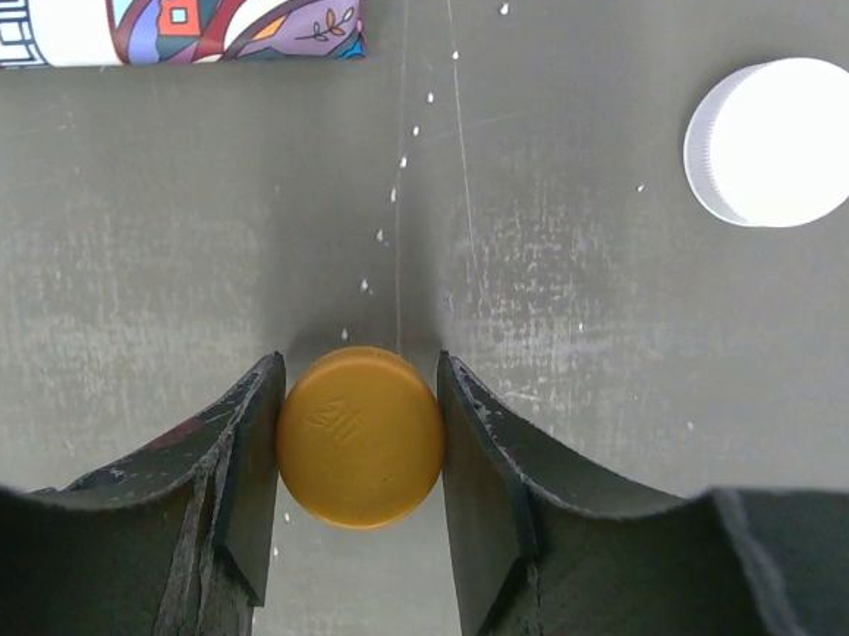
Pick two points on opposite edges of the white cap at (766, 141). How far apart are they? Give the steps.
Actual span ≈ 3.8 cm
Endpoints: (766, 65), (766, 226)
Span in the image = 226 - 65 = 161 px
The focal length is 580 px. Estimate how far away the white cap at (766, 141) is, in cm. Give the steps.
Depth = focal length × actual span / span in the image = 580 × 3.8 / 161 = 13.7 cm
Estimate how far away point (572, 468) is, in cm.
8.1
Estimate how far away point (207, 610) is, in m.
0.076
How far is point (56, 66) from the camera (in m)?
0.138
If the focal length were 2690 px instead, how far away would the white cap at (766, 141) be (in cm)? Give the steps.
Depth = focal length × actual span / span in the image = 2690 × 3.8 / 161 = 63.5 cm
